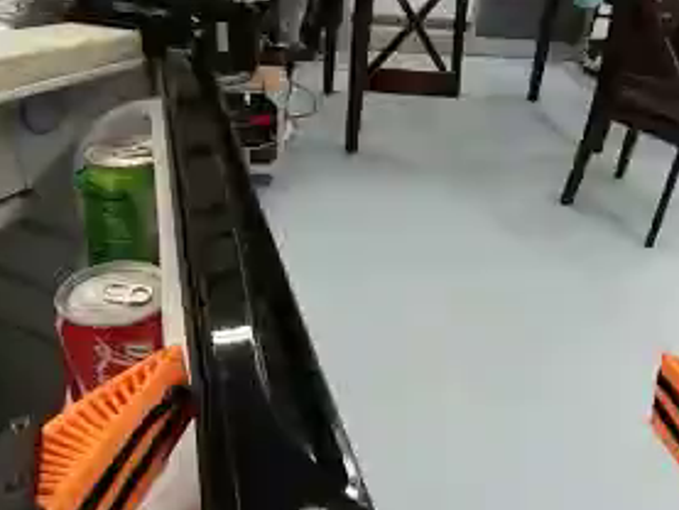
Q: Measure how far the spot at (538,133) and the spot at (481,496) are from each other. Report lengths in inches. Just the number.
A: 79
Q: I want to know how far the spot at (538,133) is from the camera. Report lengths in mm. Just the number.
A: 2648
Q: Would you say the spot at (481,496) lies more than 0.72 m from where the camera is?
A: yep
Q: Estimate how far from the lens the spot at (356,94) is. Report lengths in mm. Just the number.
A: 2190
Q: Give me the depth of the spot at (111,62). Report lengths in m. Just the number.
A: 0.47
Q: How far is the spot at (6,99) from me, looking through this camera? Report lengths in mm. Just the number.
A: 410
